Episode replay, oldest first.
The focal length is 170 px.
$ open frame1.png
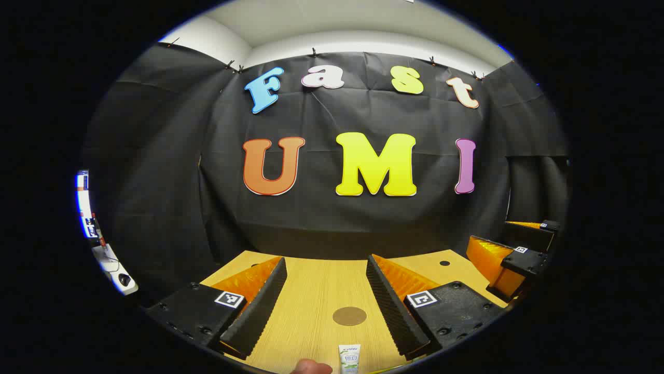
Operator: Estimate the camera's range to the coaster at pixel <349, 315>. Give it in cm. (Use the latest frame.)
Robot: about 31.8 cm
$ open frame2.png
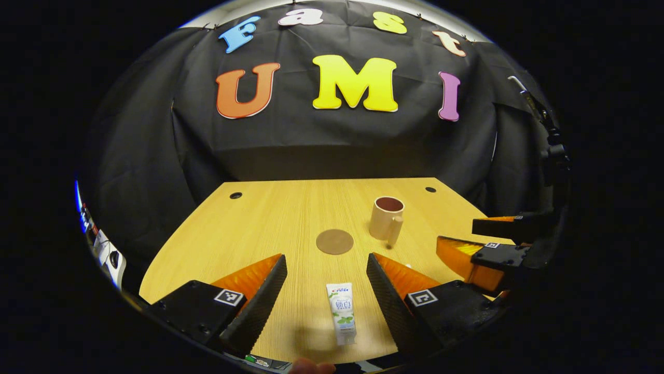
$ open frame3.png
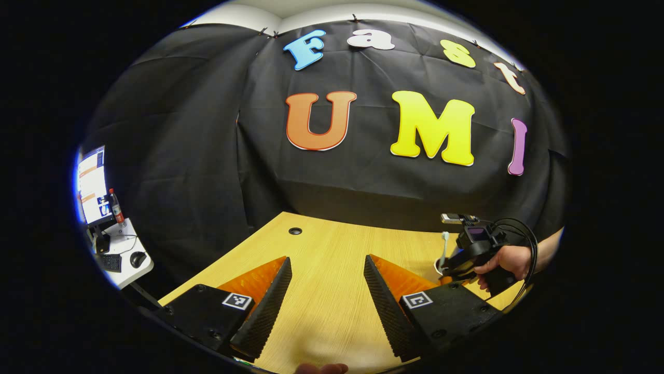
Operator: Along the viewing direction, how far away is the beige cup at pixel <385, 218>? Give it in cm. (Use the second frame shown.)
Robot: about 34.8 cm
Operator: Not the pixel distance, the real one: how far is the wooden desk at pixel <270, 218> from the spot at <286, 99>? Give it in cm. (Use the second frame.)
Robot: about 49.4 cm
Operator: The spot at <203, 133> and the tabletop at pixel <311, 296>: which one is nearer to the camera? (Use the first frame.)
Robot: the tabletop at pixel <311, 296>
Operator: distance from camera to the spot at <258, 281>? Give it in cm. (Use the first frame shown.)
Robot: about 9.2 cm
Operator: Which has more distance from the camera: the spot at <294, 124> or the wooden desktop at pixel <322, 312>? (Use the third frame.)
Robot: the spot at <294, 124>
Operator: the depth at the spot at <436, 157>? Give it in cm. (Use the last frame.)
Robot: about 50.9 cm
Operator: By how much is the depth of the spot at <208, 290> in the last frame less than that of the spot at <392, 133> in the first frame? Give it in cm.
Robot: 57.8 cm
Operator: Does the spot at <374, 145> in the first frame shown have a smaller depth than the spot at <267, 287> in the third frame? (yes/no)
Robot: no
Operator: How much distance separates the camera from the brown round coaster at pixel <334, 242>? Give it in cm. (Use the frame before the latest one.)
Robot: about 36.7 cm
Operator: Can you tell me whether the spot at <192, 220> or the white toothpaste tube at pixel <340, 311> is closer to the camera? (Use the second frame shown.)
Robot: the white toothpaste tube at pixel <340, 311>
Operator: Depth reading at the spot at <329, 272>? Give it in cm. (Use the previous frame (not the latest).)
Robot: about 29.0 cm
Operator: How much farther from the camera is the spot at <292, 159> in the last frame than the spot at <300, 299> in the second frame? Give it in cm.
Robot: 40.5 cm
